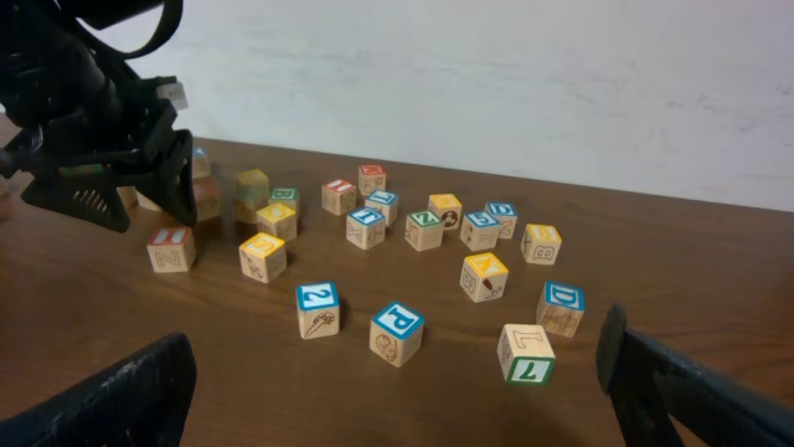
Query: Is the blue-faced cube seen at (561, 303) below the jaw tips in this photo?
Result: no
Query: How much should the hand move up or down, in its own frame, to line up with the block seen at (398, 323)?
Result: down: 11.7 centimeters
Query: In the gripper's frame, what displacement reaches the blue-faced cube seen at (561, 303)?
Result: right: 13.5 centimeters; down: 12.4 centimeters; forward: 19.8 centimeters
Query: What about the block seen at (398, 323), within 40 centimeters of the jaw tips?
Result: yes
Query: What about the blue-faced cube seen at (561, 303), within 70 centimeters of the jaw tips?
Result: yes
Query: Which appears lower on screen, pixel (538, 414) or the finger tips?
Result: pixel (538, 414)
